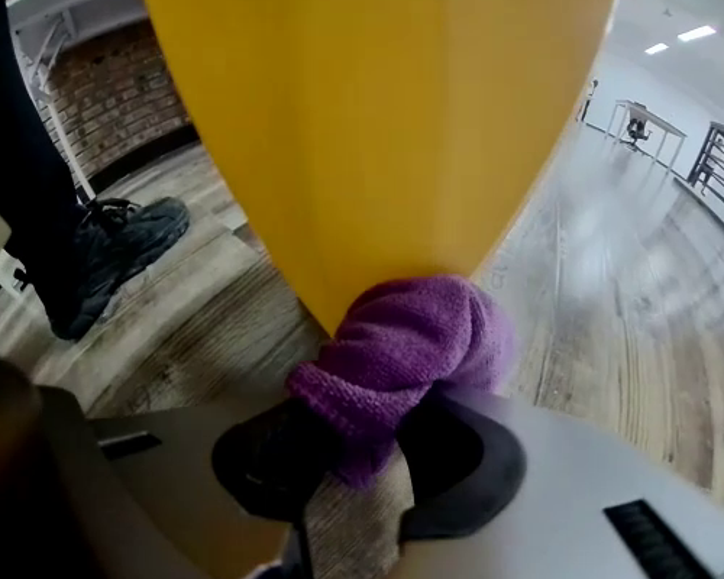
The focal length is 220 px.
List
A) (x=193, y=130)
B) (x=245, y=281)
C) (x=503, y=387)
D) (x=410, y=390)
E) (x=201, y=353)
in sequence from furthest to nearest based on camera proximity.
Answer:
(x=193, y=130) > (x=245, y=281) > (x=201, y=353) > (x=503, y=387) > (x=410, y=390)

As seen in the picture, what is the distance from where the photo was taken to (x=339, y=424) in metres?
0.066

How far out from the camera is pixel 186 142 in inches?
33.47

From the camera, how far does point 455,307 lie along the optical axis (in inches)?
3.34

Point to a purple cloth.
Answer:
[400,352]

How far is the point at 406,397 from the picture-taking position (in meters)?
0.072

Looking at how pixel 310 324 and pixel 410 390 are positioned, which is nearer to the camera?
pixel 410 390

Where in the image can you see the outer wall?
(378, 87)

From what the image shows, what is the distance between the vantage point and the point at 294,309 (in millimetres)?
201

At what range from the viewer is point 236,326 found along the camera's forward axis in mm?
190

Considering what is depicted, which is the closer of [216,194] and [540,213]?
[540,213]

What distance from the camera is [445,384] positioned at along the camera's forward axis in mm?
84

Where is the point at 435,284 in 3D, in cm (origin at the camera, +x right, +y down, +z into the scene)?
(3.2, -0.2, 9.4)

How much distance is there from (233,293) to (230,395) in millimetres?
107

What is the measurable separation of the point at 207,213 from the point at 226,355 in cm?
28.5

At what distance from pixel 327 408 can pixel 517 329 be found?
7.28 inches

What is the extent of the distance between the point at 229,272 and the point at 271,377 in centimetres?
14.0

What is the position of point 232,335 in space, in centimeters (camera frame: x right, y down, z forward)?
(-11.9, 4.3, 18.5)

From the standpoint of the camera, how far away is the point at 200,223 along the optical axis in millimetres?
307
